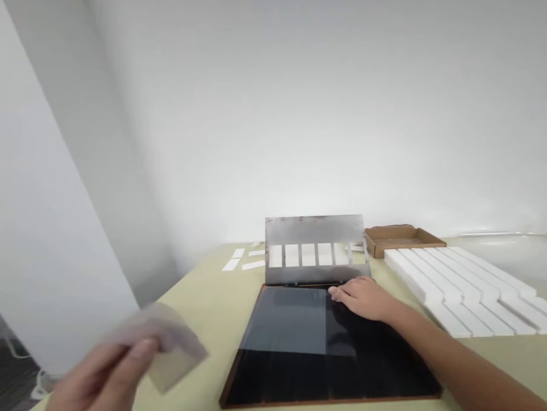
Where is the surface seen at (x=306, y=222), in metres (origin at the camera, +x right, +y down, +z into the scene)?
(0.096, 0.067, 0.541)

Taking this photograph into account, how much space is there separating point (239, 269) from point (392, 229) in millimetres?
618

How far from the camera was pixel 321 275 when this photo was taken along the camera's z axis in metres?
0.51

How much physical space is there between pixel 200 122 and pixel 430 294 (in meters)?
1.11

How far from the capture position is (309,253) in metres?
0.53

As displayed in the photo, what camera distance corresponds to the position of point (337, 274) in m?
0.50

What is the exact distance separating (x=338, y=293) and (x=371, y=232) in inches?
18.11

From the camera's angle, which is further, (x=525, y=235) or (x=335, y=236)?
(x=525, y=235)

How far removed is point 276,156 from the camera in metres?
1.12

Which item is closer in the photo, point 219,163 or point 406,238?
point 406,238

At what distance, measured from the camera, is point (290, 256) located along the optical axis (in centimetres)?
53.4

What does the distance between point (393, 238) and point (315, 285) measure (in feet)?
1.51

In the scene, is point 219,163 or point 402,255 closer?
point 402,255

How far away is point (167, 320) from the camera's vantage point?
0.679ft

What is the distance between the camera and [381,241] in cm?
71.6

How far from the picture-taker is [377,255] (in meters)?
0.61

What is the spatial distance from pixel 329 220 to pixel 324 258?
0.14 m

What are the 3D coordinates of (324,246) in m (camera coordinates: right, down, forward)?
(0.145, 0.156, 0.521)

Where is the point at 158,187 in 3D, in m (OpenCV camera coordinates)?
(-0.420, -0.088, 0.804)

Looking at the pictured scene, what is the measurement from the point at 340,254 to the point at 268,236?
216mm

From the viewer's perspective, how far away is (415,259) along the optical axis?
19.73 inches
